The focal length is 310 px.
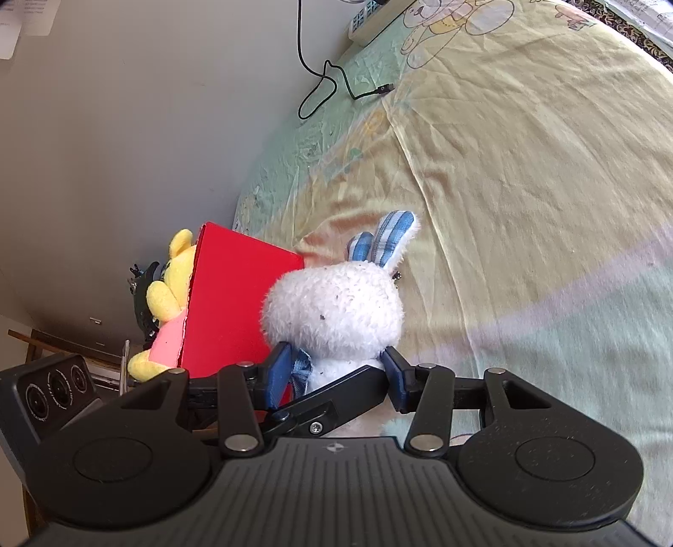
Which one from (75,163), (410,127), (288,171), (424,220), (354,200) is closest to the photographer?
(424,220)

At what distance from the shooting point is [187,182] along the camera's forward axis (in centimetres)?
79.0

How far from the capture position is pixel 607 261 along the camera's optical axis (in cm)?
11.4

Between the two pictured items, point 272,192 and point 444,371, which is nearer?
point 444,371

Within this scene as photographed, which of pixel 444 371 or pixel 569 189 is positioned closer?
pixel 444 371

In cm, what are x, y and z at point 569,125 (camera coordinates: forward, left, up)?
(14.2, -14.7, 9.3)

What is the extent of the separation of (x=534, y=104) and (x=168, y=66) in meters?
0.677

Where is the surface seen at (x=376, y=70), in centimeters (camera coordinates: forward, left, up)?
(38.3, -5.7, 29.0)

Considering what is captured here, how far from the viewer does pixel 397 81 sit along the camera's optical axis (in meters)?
0.327

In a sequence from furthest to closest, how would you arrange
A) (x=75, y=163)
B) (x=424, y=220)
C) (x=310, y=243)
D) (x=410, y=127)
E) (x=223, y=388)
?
(x=75, y=163) → (x=310, y=243) → (x=410, y=127) → (x=424, y=220) → (x=223, y=388)

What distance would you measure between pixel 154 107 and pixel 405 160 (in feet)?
2.098

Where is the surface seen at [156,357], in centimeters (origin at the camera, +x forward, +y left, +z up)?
(24.2, 16.0, -7.5)

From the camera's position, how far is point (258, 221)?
0.598m

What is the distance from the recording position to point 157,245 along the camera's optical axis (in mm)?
1014

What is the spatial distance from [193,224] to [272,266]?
0.718 meters

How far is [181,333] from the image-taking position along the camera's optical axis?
0.845 feet

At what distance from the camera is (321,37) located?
1.609 ft

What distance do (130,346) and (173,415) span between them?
63.69 inches

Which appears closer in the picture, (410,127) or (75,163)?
(410,127)

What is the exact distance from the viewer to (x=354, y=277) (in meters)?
0.135

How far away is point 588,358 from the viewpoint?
4.39 inches

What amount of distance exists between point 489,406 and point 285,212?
1.504 feet

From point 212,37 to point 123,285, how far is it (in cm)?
120.5
